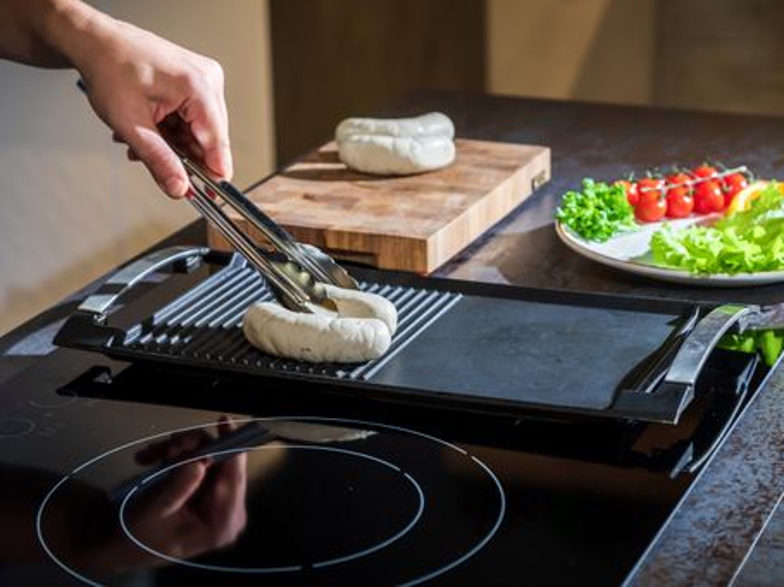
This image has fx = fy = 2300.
Query: I'm trying to figure out if the wooden cutting board or the black grill pan is closer to the camera. Which?
Result: The black grill pan
Query: Depth-wise, the metal tongs or the salad on plate near column 719, row 226: which comes first?
Result: The metal tongs
Query: Estimate the camera's range to the spot at column 26, row 49.
Result: About 5.8 ft
